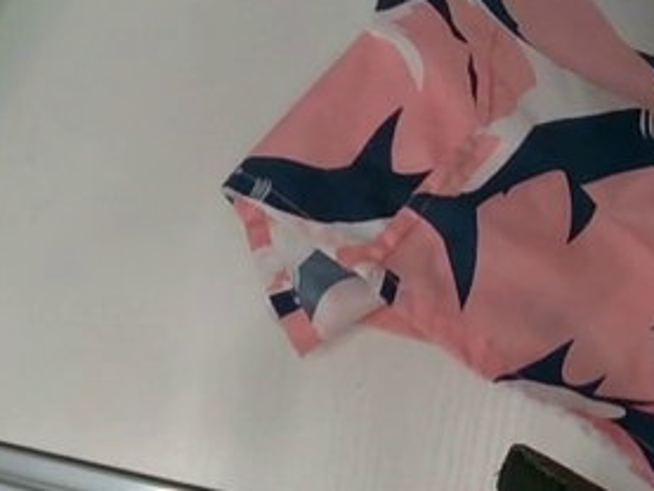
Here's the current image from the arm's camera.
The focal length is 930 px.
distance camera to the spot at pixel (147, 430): 18 inches
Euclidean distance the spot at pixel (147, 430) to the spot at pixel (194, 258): 4 inches
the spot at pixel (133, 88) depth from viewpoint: 20 inches
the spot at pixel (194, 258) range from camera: 18 inches
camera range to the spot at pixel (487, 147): 17 inches
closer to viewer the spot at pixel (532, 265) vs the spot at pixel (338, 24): the spot at pixel (532, 265)
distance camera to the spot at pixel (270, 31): 19 inches
